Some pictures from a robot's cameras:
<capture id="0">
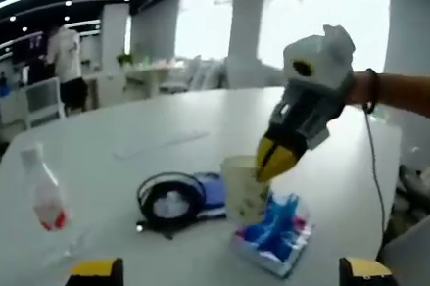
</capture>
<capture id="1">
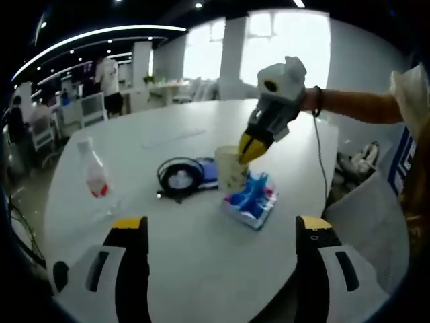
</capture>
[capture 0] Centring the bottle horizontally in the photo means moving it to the right.
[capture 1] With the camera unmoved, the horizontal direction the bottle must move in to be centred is right.
